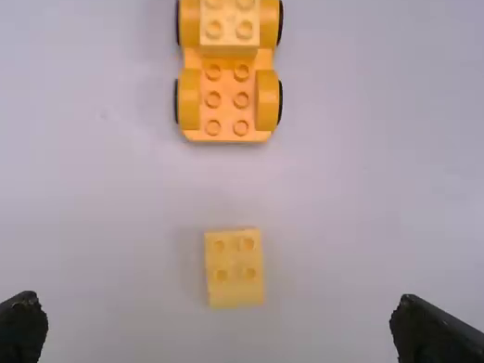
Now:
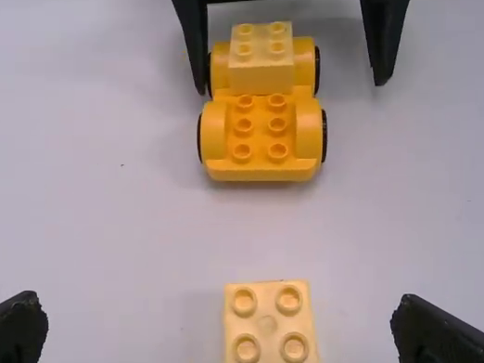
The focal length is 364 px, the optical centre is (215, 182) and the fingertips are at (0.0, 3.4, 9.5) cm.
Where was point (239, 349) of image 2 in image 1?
[216, 279]
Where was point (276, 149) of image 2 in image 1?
[241, 124]
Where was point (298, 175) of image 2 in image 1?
[257, 141]
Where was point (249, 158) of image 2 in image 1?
[219, 132]
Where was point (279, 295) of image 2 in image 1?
[241, 245]
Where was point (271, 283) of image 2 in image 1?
[235, 236]
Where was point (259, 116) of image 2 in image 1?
[226, 89]
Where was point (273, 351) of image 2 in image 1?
[237, 279]
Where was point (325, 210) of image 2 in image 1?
[275, 162]
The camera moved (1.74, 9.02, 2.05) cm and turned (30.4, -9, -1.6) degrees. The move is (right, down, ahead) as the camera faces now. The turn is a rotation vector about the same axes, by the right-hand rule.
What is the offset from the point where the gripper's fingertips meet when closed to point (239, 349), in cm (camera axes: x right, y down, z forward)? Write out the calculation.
In image 1: (216, 279)
Lens distortion: small
With the camera's turn undone = (216, 279) rotated by (-30.4, 9, 1.6) degrees = (279, 556)
Parallax in y = 556 - 349 = 207 px
Pixels from centre = 556 - 182 = 374 px
Depth = (focal length · move down - pixels from centre · move ahead) / parallax = (364 · 9.02 - 374 · 2.05) / 207 = (3283.28 - 766.7) / 207 = 2516.58 / 207 = 12.2 cm
Right of the camera = (x - centre x) · depth / focal length = (239 - 215) · 12.2 / 364 = 0.8 cm
Down from the camera = (y - centre y) · depth / focal length = (349 - 182) · 12.2 / 364 = 5.6 cm
From the fingertips = (right, down, depth) - fingertips = (0.8, 5.6, 12.2) - (0.0, 3.4, 9.5) = (0.8, 2.2, 2.7) cm
Would the fingertips close on that exact spot? no
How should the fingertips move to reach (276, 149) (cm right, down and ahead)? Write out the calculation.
In image 1: (241, 124)
Lens distortion: small
With the camera's turn undone = (241, 124) rotated by (-30.4, 9, 1.6) degrees = (303, 327)
Parallax in y = 327 - 149 = 178 px
Pixels from centre = 327 - 182 = 145 px
Depth = (focal length · move down - pixels from centre · move ahead) / parallax = (364 · 9.02 - 145 · 2.05) / 178 = (3283.28 - 297.25) / 178 = 2986.03 / 178 = 16.8 cm
Right of the camera = (x - centre x) · depth / focal length = (276 - 215) · 16.8 / 364 = 2.8 cm
Down from the camera = (y - centre y) · depth / focal length = (149 - 182) · 16.8 / 364 = -1.5 cm
From the fingertips = (right, down, depth) - fingertips = (2.8, -1.5, 16.8) - (0.0, 3.4, 9.5) = (2.8, -4.9, 7.3) cm
Would the fingertips close on that exact spot? no
